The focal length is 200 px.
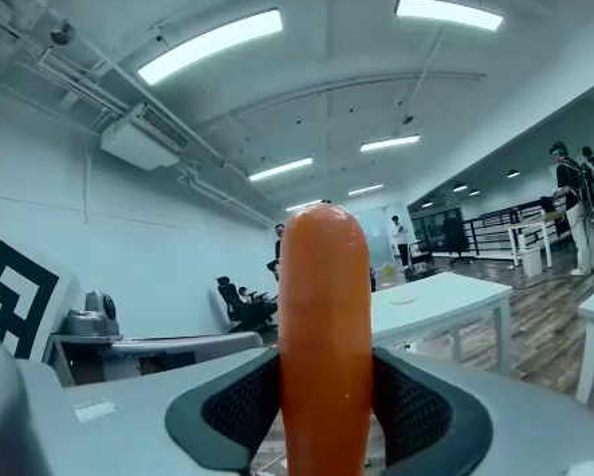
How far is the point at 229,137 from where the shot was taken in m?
3.40

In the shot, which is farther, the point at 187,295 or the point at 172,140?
the point at 187,295

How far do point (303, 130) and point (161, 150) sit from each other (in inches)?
98.60

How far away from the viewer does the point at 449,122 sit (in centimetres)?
327.6

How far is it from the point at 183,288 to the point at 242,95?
288.1 cm

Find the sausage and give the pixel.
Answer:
[323, 354]

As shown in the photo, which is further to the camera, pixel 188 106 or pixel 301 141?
pixel 301 141

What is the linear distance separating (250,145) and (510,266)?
522.4cm

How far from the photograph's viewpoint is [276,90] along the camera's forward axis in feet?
8.11

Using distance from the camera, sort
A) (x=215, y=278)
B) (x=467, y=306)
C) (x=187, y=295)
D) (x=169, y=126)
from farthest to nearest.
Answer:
(x=215, y=278), (x=187, y=295), (x=169, y=126), (x=467, y=306)

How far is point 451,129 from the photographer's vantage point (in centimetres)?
331.4

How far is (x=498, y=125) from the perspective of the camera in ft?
7.00

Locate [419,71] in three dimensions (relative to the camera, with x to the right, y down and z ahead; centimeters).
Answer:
(173.1, -255.2, 221.7)

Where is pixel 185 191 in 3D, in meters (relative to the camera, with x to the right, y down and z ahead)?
(-2.023, -0.847, 3.483)

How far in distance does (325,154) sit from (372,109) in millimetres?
1688

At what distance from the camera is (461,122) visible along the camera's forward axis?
9.688 ft

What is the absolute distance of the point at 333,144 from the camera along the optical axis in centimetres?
433.3

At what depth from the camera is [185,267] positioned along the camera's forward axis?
121.47 inches
